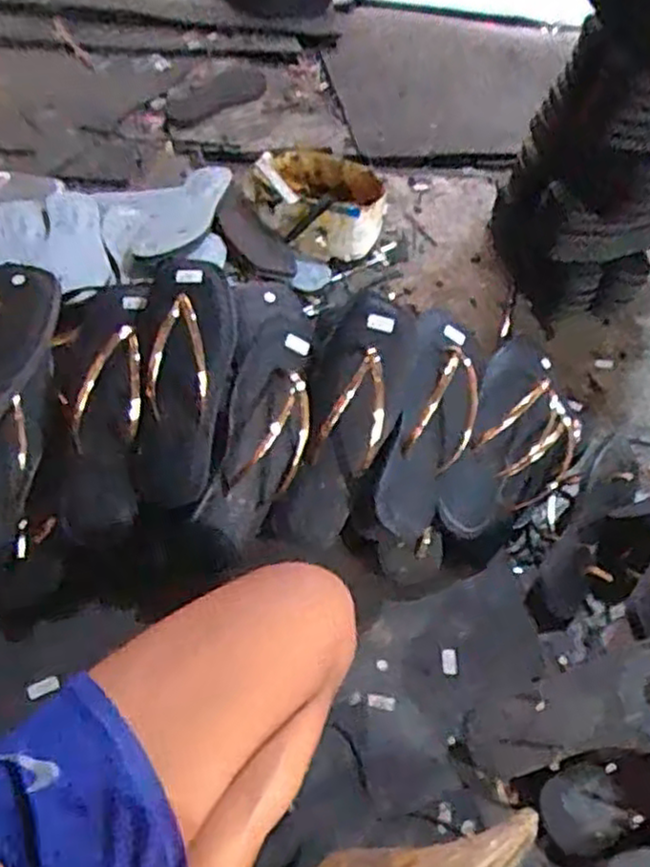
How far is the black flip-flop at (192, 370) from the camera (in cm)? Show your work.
Opposite edges: (194, 260), (164, 511)
Physical size ≈ 23.9 cm
Apparent size = √((194 - 164)² + (511 - 260)²) = 253 px
Focal length ≈ 720 px
Depth = focal length · physical size / apparent size = 720 · 23.9 / 253 = 68.0 cm
